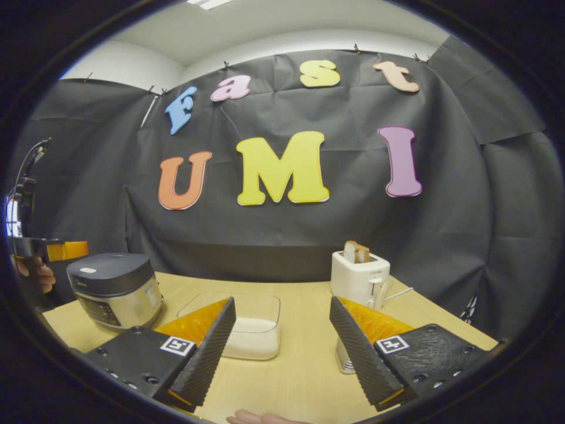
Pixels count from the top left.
the white toaster @ column 359, row 278 depth (from camera)	0.435 m
the wooden table @ column 311, row 365 distance from the spot at column 232, row 271	0.580 m
the wooden table @ column 311, row 365 range from camera	0.251 m
